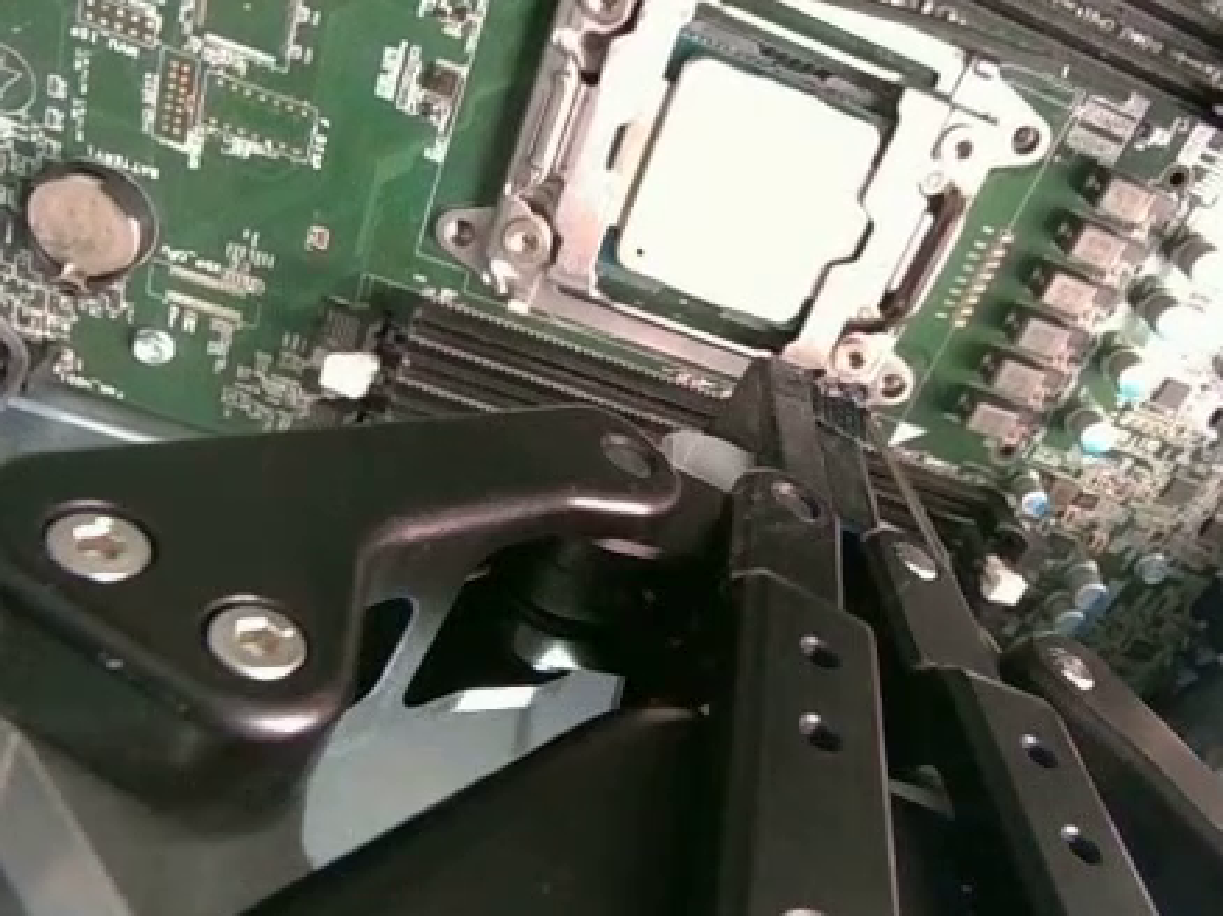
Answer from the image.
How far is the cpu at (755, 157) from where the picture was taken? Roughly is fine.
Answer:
The estimated depth of the cpu at (755, 157) from the camera is 20 cm.
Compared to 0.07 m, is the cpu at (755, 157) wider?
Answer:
no
